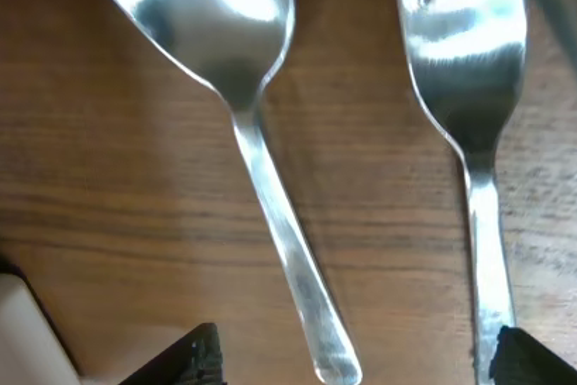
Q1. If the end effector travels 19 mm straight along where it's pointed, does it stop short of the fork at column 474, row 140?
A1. yes

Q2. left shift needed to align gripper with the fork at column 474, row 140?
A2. no

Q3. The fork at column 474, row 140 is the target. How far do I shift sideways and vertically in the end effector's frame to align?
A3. 29 mm to the right and 33 mm up

